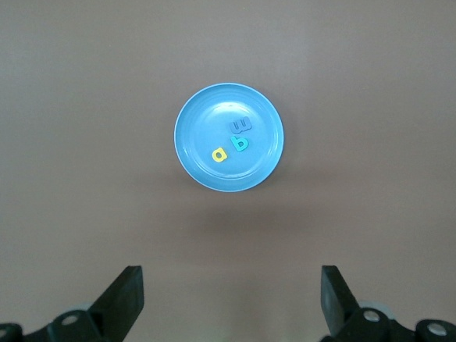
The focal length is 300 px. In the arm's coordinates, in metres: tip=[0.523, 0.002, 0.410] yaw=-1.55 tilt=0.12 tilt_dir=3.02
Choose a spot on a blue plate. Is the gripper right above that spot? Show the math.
Blue plate: at (229, 135)
Where the gripper would land: (250, 146)
Gap right in the picture ≈ -0.038 m
Gap up in the picture ≈ 0.021 m
Picture right, in the arm's axes = (cos(yaw), sin(yaw)) = (cos(-1.55), sin(-1.55)) = (0.021, -1.000)
Picture up, in the arm's axes = (-sin(yaw), cos(yaw)) = (1.000, 0.021)
Move = gap right × picture right + gap up × picture up = -0.038 × (0.021, -1.000) + 0.021 × (1.000, 0.021) = (0.020, 0.038) m
Target = tip + move = (0.523, 0.002) + (0.020, 0.038) = (0.543, 0.040) m
Distance to move = √(0.020² + 0.038²) = 0.043 m
Lined up (within 0.02 m)? 0.043 ≥ 0.02, so no
